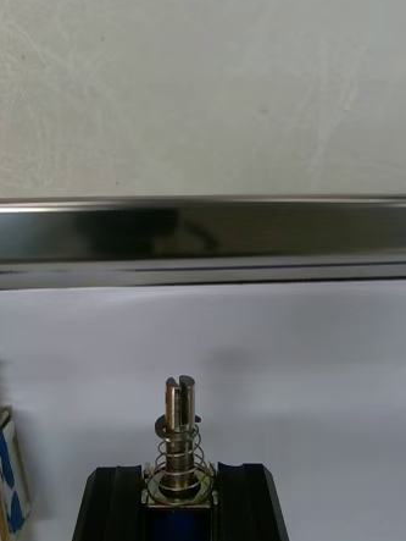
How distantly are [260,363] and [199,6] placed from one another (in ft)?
0.30

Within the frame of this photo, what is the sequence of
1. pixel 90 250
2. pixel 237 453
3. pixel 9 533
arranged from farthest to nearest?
pixel 237 453, pixel 9 533, pixel 90 250

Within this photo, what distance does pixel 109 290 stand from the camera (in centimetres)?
12.0

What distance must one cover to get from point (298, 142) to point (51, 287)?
0.07 m

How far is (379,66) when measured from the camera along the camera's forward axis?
12.3 cm

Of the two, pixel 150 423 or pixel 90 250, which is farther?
pixel 150 423

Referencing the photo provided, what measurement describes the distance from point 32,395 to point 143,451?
0.03m

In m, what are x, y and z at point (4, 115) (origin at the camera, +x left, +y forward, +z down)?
(0.047, 0.109, -0.036)

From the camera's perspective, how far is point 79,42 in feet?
0.36

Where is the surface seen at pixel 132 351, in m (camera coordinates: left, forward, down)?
(0.018, 0.124, 0.021)

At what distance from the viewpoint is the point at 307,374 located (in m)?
0.13

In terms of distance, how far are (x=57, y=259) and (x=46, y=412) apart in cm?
5.4

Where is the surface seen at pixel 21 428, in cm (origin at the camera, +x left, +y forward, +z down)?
(4.7, 12.3, 4.1)

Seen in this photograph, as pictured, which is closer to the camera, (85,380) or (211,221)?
(211,221)

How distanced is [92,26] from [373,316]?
4.10 inches

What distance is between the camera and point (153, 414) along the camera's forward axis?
0.421ft

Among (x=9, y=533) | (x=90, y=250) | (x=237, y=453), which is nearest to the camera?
(x=90, y=250)

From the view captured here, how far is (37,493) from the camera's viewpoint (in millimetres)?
127

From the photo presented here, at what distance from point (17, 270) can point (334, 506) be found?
0.11 m

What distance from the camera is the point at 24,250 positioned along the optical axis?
87mm

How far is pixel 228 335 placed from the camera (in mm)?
128

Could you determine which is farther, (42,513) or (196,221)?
(42,513)

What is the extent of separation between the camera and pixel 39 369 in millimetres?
121
